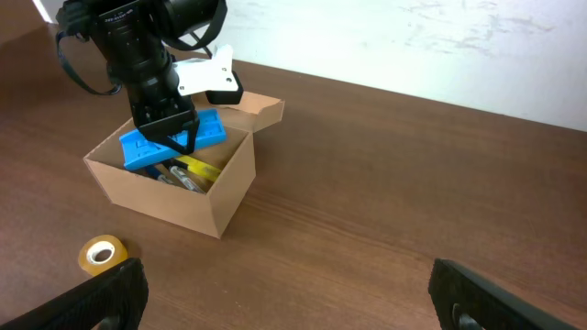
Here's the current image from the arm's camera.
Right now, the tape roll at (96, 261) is 418 mm from the gripper tips.
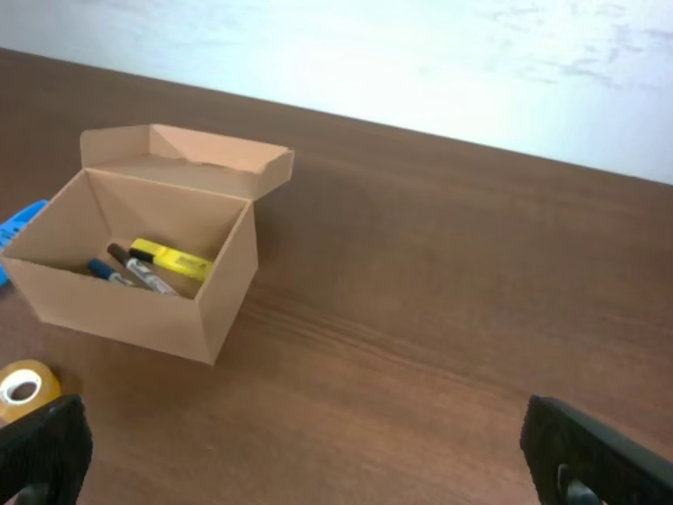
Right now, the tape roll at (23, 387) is 426 mm from the gripper tips.
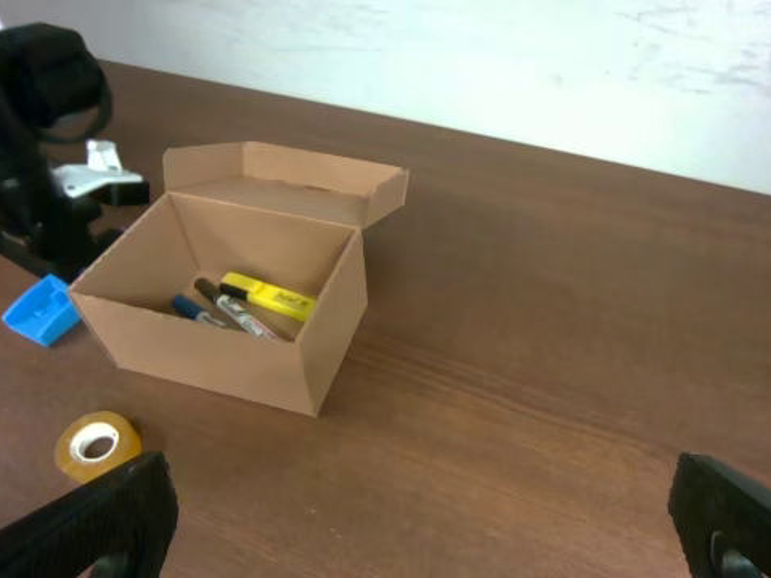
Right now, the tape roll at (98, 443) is 425 mm from the gripper tips.
